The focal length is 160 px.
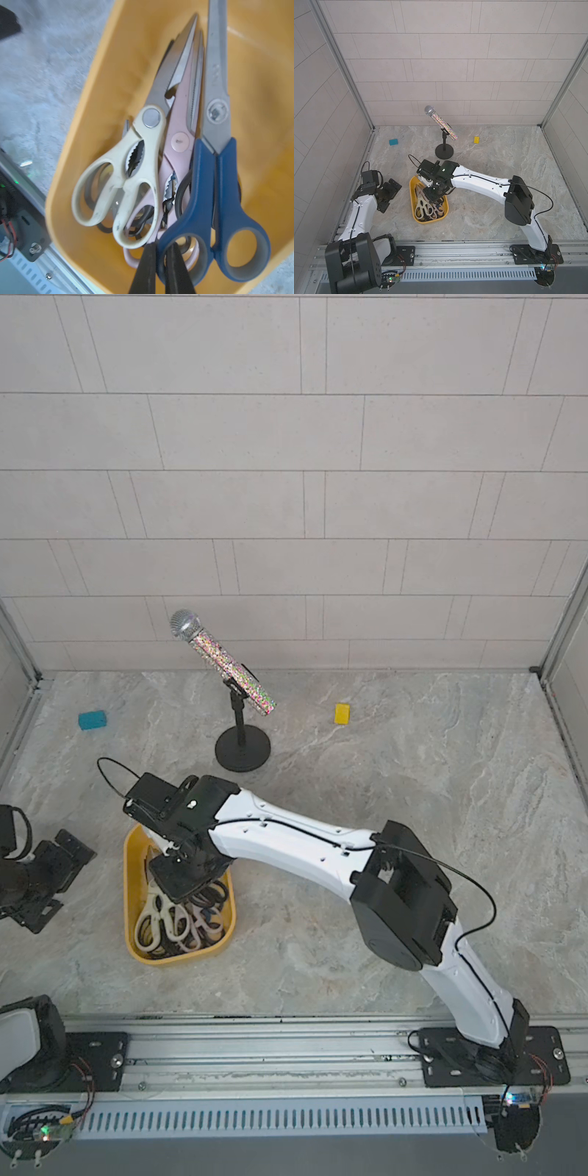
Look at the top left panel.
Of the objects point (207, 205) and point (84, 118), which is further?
point (84, 118)

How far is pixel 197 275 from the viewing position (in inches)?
3.28

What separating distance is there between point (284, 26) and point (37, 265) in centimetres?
40.8

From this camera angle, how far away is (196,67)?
0.129m

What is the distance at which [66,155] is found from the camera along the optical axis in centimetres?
12.8

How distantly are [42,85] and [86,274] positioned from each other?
0.199 m

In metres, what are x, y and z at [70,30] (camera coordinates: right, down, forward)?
(-0.080, -0.115, 0.187)

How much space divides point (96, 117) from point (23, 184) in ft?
0.645

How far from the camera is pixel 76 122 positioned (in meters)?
0.119

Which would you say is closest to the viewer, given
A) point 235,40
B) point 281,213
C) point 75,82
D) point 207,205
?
point 207,205

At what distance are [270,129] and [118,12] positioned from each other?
143 mm

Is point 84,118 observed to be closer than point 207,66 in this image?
No

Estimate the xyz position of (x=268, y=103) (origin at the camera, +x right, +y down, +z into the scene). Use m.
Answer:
(0.106, -0.035, 0.134)

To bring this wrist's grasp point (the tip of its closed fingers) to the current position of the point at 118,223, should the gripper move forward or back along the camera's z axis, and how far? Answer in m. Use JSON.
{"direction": "forward", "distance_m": 0.056}

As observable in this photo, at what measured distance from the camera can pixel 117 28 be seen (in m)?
0.100

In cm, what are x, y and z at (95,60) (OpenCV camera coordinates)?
(-3.1, -4.9, 10.5)

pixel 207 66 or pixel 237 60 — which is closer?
pixel 207 66

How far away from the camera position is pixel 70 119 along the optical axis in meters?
0.208

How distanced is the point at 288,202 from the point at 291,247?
3.0 cm

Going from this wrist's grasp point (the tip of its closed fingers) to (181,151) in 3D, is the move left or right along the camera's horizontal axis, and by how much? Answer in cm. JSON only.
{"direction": "right", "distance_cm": 2.0}

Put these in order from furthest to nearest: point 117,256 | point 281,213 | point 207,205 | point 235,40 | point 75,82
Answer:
point 75,82
point 117,256
point 235,40
point 281,213
point 207,205

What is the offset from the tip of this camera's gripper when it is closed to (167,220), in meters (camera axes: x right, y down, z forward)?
(0.009, 0.010, 0.056)

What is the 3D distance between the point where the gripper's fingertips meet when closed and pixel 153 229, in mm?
57

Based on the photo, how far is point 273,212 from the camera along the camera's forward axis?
117 mm

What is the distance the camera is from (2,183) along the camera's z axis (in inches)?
9.83

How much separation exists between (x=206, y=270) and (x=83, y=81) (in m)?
0.197

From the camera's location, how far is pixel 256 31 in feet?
0.427
